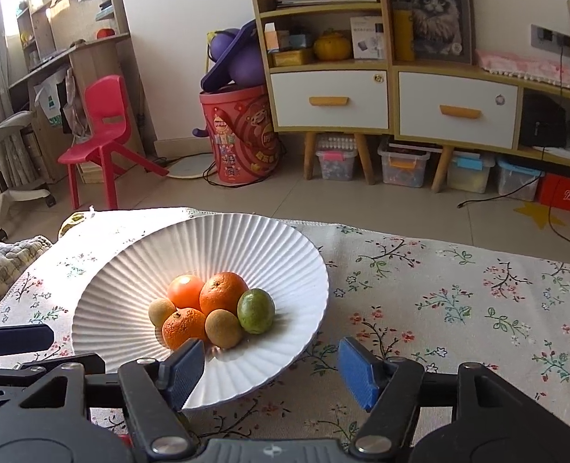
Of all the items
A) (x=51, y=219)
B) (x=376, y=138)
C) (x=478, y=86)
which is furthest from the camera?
(x=51, y=219)

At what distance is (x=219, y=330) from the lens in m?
0.23

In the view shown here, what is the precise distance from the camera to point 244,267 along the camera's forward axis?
12.05 inches

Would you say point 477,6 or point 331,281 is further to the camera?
point 477,6

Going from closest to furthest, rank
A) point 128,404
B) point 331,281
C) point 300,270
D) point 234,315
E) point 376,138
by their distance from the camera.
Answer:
point 128,404, point 234,315, point 300,270, point 331,281, point 376,138

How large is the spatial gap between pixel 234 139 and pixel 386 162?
1.717ft

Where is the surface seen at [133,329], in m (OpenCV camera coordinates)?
(-0.125, 0.079, 0.257)

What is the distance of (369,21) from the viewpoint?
91.0 cm

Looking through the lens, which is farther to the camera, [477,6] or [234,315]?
[477,6]

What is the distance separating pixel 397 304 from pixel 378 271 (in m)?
0.04

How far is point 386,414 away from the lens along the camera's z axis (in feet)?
0.21

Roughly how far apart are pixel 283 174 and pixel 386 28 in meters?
0.65

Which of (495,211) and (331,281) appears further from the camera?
(495,211)

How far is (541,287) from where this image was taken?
10.50 inches

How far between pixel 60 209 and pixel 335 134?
4.180ft

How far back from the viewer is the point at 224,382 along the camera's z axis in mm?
195

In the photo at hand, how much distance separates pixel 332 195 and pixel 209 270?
2.784ft

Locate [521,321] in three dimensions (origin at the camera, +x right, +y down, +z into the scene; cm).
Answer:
(20.5, 7.2, 24.0)

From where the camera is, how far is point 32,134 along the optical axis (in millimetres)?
1547

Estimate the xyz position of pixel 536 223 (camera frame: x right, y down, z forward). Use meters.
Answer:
(0.786, -0.047, 0.868)

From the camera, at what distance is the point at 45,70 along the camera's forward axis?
4.369ft

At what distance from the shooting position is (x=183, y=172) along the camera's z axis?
55.46 inches

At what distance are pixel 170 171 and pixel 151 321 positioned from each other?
4.232 ft
